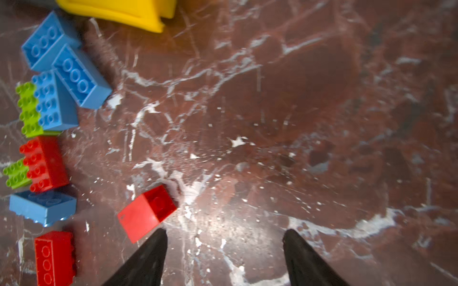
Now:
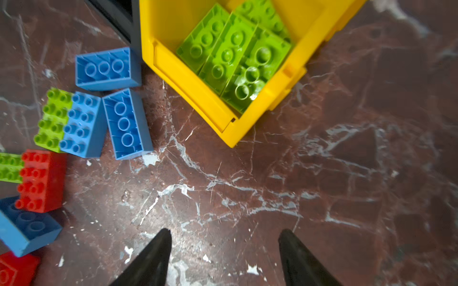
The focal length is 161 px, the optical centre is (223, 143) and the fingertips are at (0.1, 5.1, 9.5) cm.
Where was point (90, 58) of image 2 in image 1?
[31, 41]
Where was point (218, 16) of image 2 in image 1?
out of view
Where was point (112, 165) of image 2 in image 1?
[90, 125]
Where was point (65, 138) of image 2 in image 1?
[41, 117]
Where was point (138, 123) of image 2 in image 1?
[85, 67]
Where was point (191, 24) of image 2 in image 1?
out of view
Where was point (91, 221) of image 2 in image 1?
[94, 181]
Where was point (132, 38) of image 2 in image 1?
out of view
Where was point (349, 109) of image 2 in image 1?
out of view
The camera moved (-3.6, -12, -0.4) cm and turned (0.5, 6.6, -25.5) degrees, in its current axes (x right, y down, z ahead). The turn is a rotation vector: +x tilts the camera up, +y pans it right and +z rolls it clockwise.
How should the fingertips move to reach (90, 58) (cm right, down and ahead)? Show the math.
Match in image 1: (31, 41)
Lens distortion: small
With the camera's turn undone = (31, 41) rotated by (-0.5, -6.6, 25.5) degrees = (57, -58)
Disparity in y = -58 - 58 = -116 px
Pixels from centre = -58 - 143 = -201 px
Depth = (focal length · move down - pixels from centre · move ahead) / disparity = (161 · (-12) - (-201) · (-0.4)) / (-116) = (-1932 - 80.4) / (-116) = -2012.4 / (-116) = 17.3 cm
Right of the camera ≈ -14.3 cm
Down from the camera ≈ -8.5 cm
Offset = (right, down, depth) - fingertips = (-14.3, -8.5, 17.3) - (0.1, 5.1, 9.5) = (-14.4, -13.6, 7.8) cm
Between the fingers? no
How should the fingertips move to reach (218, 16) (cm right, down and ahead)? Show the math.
Match in image 1: out of view, so can't triangulate
Estimated depth ≈ 16.5 cm
Right of the camera ≈ -0.5 cm
Down from the camera ≈ -12.2 cm
Offset = (right, down, depth) - fingertips = (-0.5, -12.2, 16.5) - (0.1, 5.1, 9.5) = (-0.6, -17.3, 7.0) cm
Between the fingers? no
